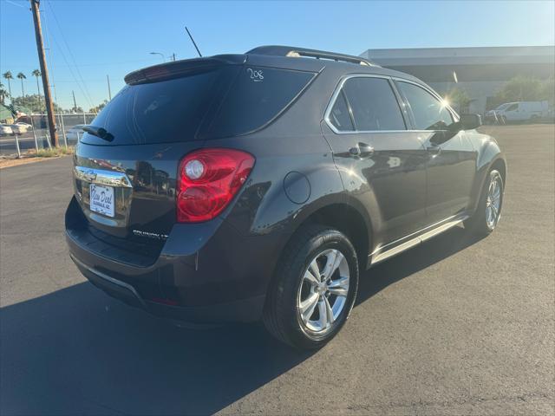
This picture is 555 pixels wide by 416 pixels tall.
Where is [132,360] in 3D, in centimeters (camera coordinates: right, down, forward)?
(-96, 101, 276)

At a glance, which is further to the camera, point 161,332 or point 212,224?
point 161,332

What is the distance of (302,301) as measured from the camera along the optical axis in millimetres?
2695

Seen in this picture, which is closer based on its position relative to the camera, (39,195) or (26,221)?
(26,221)

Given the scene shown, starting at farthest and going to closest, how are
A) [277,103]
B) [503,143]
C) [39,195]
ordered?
[503,143] → [39,195] → [277,103]

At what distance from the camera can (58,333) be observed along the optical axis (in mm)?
3129

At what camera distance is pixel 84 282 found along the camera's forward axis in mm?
4055

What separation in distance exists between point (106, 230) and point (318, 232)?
1378mm

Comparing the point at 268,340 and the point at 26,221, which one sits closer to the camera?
the point at 268,340

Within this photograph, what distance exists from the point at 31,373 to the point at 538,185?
8.83 m

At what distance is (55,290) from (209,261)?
2489 millimetres

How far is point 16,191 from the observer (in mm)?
9352

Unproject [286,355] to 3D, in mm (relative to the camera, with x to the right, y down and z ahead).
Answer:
(61, 992, 2795)

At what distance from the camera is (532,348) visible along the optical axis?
2.77 m

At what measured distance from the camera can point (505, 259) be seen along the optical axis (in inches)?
172

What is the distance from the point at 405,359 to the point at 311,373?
0.63 metres

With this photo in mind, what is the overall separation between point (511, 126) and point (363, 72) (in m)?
36.0

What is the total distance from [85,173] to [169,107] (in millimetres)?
815

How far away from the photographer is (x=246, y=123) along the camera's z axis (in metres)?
2.37

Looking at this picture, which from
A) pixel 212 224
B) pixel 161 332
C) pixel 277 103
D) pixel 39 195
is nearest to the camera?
pixel 212 224

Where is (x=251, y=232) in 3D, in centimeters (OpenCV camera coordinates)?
(-14, 13, 226)

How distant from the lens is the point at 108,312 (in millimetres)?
3436

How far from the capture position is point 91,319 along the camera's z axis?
332 cm
